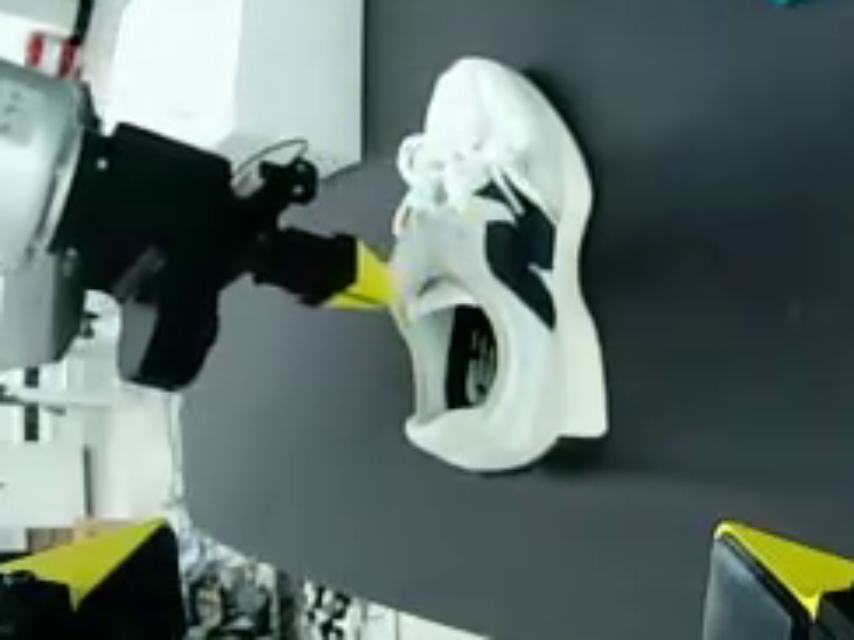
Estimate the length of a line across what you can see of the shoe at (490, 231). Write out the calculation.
Physical size ~ 27.7 cm
Edge pixels: (478, 59), (508, 471)
Apparent size = sqrt((508 - 478)**2 + (471 - 59)**2) = 413 px
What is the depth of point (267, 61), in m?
0.62
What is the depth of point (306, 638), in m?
1.92
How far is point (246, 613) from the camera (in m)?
1.98
